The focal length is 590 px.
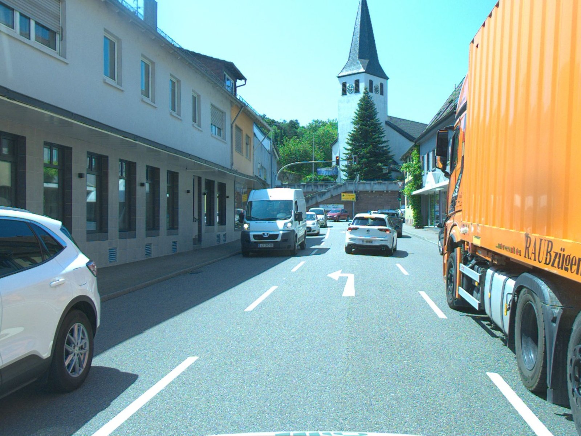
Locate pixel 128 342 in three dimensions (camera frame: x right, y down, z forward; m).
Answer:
(-2.03, 1.48, 7.33)

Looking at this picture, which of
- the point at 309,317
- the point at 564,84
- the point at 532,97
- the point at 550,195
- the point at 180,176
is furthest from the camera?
the point at 180,176

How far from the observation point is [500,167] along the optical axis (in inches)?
267

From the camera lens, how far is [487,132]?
24.8 feet

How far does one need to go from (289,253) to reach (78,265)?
17.4m

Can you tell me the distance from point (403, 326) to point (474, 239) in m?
1.50

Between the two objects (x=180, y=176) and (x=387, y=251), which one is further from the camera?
(x=387, y=251)

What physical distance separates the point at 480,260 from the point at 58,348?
20.5ft

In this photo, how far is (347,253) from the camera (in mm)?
21536

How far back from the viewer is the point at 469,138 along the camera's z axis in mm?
8703

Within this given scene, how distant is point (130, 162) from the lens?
57.8 feet

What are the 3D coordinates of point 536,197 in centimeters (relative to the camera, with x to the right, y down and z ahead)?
(229, -18, 546)

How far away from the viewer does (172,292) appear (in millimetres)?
12089

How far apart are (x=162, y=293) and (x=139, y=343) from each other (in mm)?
4885

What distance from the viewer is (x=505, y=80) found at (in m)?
6.71

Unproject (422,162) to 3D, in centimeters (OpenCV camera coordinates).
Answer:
(1048, -422, 4647)

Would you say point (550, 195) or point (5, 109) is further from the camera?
point (5, 109)

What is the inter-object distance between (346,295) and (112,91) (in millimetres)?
9267

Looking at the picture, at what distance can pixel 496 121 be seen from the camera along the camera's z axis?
7043mm

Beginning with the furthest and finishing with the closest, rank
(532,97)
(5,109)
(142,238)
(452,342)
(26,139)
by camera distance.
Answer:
(142,238) > (26,139) > (5,109) > (452,342) > (532,97)

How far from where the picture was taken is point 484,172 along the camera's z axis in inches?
297

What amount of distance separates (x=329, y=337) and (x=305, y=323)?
3.21 ft
